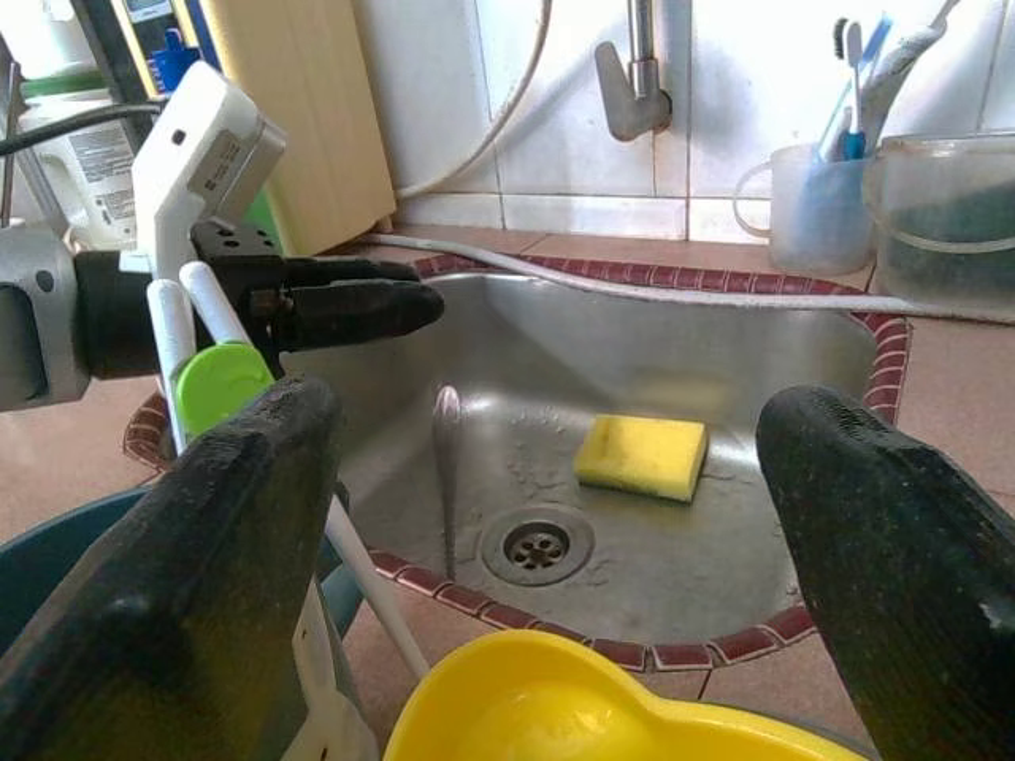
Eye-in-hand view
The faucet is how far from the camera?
Estimated at 46.2 centimetres.
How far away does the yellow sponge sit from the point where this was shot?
The yellow sponge sits about 50.4 centimetres away.
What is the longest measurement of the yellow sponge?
around 9.6 centimetres
